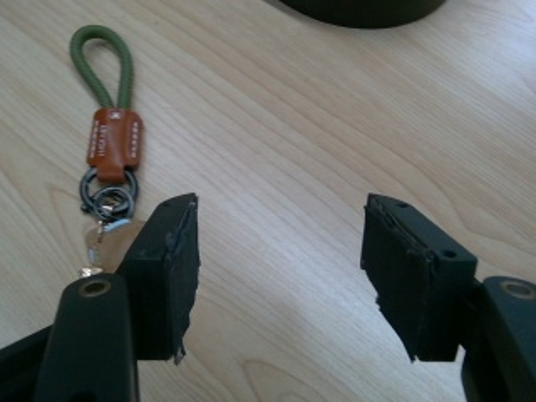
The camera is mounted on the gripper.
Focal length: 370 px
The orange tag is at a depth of 0.19 meters.
